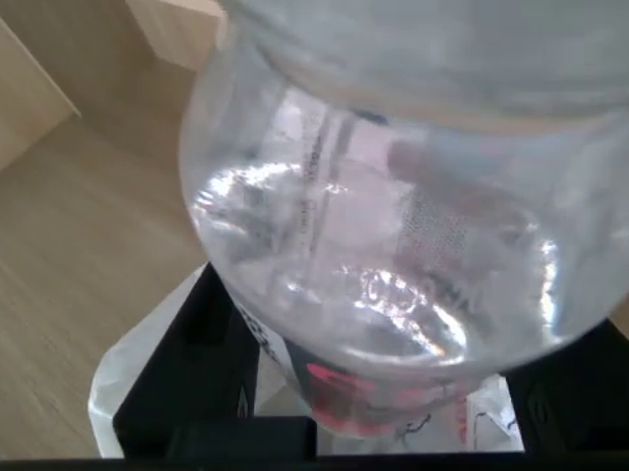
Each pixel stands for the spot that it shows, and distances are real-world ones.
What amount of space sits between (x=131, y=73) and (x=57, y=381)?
0.428 meters

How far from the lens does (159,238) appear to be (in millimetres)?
453

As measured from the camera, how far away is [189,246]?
0.439m

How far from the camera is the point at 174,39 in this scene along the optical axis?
55.6cm

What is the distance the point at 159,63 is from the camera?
621mm

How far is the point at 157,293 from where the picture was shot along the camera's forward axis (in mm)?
413

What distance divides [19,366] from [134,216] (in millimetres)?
177

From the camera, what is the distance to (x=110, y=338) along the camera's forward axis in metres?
0.395

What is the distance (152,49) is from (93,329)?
16.13 inches

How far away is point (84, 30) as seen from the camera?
0.543 m

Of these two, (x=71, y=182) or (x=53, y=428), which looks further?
(x=71, y=182)

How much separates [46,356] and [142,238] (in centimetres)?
13.8

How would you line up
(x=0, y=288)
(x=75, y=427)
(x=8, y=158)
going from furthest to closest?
(x=8, y=158) > (x=0, y=288) > (x=75, y=427)

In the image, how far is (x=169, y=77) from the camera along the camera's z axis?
2.037 feet

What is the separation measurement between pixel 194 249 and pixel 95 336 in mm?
119

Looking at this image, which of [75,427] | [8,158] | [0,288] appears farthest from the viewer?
[8,158]

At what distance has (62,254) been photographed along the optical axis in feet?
1.513

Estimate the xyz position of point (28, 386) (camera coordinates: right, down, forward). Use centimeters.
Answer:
(-24.9, 13.2, 37.9)

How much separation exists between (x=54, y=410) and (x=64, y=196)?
0.842ft

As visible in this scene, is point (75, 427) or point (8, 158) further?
point (8, 158)

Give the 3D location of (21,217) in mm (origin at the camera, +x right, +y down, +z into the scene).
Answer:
(-339, -21, 505)

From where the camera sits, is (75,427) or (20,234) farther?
(20,234)

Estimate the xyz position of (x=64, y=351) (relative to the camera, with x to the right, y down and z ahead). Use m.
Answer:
(-0.225, 0.105, 0.393)
